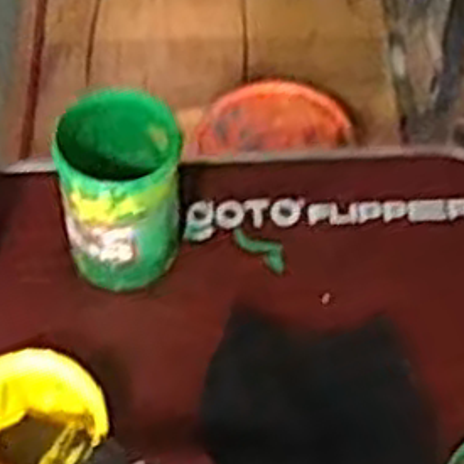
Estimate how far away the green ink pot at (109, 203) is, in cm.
89.9
